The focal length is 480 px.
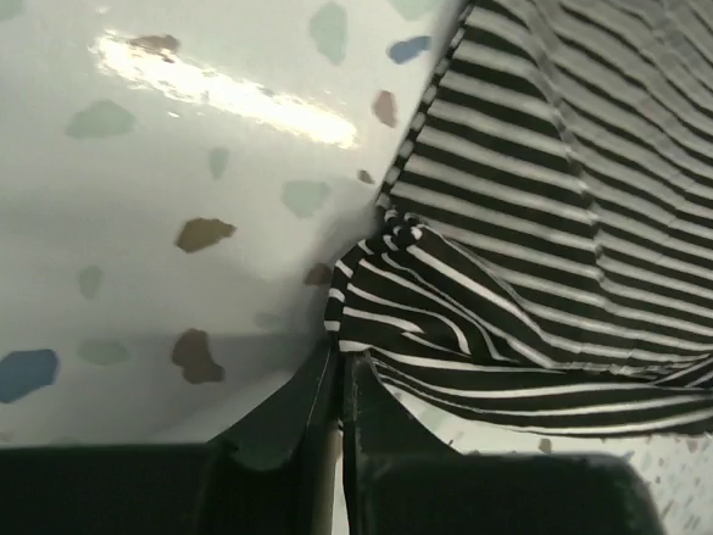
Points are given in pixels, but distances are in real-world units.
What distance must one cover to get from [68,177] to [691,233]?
254mm

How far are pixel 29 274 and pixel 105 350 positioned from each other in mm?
25

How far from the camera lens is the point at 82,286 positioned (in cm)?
11.5

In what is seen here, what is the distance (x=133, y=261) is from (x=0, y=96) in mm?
43

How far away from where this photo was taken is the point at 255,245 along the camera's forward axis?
0.444ft

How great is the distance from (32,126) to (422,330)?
0.121 m

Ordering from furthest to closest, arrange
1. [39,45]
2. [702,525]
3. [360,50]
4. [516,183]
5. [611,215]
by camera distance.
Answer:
[702,525] > [611,215] > [516,183] > [360,50] > [39,45]

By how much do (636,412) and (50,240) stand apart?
0.811 ft

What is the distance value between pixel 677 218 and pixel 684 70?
65mm

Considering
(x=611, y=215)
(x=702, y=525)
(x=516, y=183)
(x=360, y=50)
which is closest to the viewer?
(x=360, y=50)

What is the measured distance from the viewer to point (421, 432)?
8.0 cm

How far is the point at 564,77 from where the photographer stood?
17.3cm

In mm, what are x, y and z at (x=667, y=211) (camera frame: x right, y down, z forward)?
(144, -26, 214)

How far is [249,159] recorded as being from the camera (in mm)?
128

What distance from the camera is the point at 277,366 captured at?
0.149 m

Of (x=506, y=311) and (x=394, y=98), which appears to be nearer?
(x=394, y=98)

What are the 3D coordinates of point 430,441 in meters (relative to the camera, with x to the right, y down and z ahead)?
(0.012, 0.028, 0.076)

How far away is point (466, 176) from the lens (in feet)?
0.539

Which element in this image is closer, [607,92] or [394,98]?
[394,98]

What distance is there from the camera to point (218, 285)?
132 millimetres

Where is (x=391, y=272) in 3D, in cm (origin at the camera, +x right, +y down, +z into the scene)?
(1.2, 0.2, 15.9)

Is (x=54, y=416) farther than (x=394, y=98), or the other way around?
(x=394, y=98)

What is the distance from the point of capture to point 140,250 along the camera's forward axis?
0.392 feet
